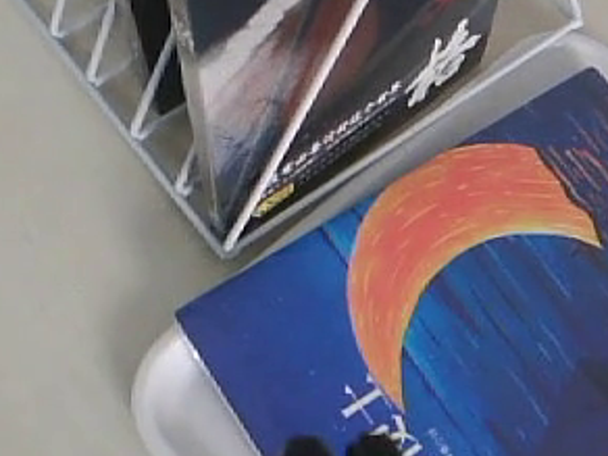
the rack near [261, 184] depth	373 mm
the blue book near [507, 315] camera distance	395 mm
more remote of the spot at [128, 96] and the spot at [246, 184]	the spot at [128, 96]
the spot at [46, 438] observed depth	386 mm
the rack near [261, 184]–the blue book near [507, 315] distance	109 mm
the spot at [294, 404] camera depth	377 mm
